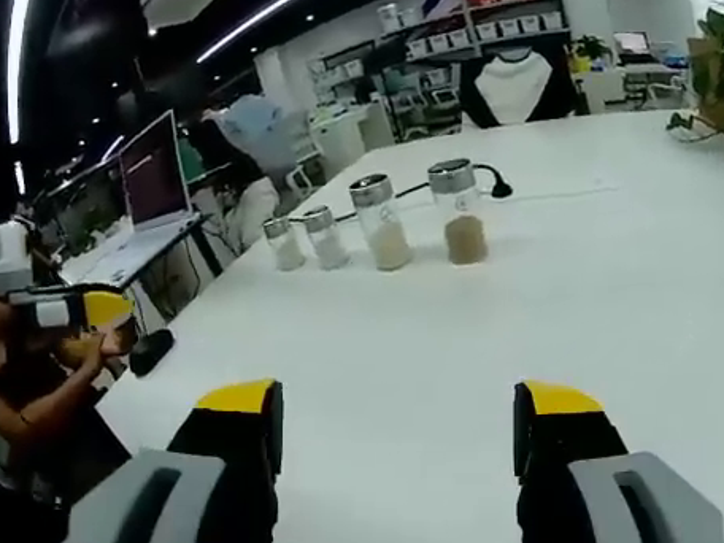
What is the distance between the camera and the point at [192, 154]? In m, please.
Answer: approximately 1.64 meters
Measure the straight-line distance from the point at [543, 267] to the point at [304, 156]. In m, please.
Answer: approximately 2.94 meters
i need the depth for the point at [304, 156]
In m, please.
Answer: approximately 2.97 meters
